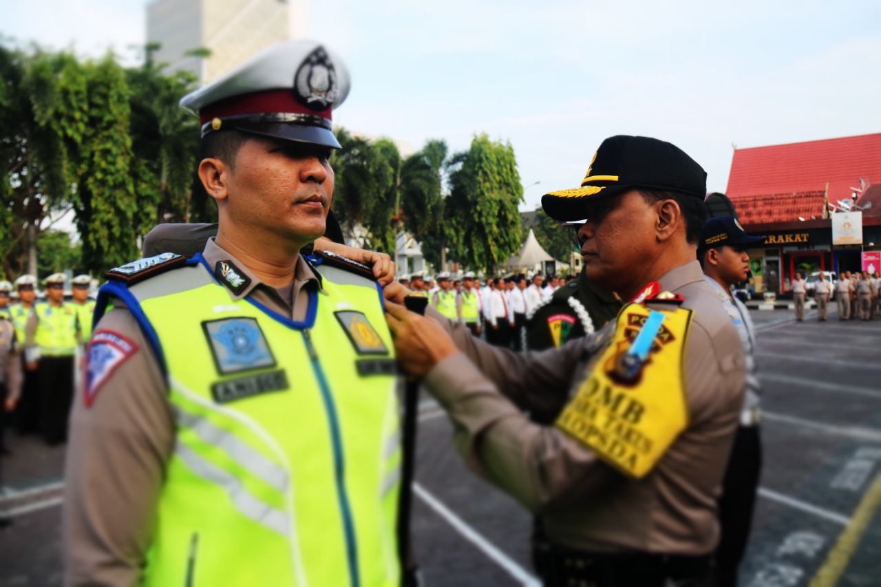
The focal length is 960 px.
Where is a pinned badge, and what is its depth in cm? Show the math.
Position in the image: (238, 345)
Edges: (202, 326), (275, 363)
Span in the image = sqrt((275 - 202)^2 + (363 - 326)^2) = 82 px
Actual span ≈ 11.7 cm
Depth = focal length * actual span / span in the image = 960 * 11.7 / 82 = 137.0 cm
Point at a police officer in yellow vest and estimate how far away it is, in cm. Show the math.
Position in the image: (241, 372)
Edges: (214, 583), (289, 41)
Span in the image = sqrt((289 - 214)^2 + (583 - 41)^2) = 547 px
Actual span ≈ 77.4 cm
Depth = focal length * actual span / span in the image = 960 * 77.4 / 547 = 135.8 cm
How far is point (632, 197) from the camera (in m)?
1.729
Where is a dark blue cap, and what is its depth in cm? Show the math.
Position in the image: (726, 232)
Edges: (704, 231), (764, 237)
Span in the image = sqrt((764 - 704)^2 + (237 - 231)^2) = 60 px
Actual span ≈ 21.9 cm
Depth = focal length * actual span / span in the image = 960 * 21.9 / 60 = 350.4 cm
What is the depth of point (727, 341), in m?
1.541
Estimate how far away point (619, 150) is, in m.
1.725
